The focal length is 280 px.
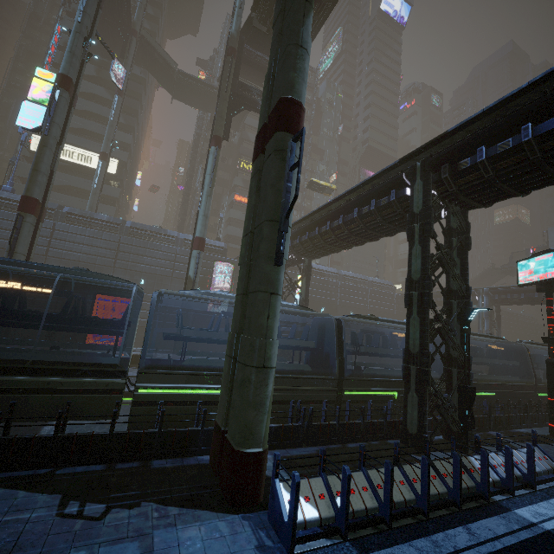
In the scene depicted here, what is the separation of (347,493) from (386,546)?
1189mm

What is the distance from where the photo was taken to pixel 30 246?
705 inches

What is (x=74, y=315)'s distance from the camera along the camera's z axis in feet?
28.9

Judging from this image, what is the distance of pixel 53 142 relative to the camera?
726 inches

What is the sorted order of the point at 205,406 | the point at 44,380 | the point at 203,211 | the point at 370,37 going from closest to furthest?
the point at 44,380
the point at 205,406
the point at 203,211
the point at 370,37

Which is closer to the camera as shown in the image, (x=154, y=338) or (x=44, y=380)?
(x=44, y=380)

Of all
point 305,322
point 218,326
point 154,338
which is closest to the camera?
point 218,326

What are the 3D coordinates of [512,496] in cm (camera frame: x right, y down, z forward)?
(669, 622, 785)

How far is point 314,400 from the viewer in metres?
11.6

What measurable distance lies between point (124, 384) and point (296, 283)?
55.8 feet

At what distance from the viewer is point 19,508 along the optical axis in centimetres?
532

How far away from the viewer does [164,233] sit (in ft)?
109

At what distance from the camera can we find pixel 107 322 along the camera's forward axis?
29.3 ft

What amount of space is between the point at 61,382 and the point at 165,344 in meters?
24.9

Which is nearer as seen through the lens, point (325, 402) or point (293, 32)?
point (293, 32)

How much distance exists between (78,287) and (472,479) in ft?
110

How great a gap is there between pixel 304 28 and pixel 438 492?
1336 centimetres

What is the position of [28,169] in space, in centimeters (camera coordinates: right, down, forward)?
(-3335, -1449, 3725)

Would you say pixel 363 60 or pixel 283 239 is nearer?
pixel 283 239

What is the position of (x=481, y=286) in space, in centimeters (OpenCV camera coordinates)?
(4624, 205, 6256)

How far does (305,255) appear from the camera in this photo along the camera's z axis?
23.7 m

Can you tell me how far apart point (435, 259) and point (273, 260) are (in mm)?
9554

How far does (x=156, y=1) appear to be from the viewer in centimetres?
4750
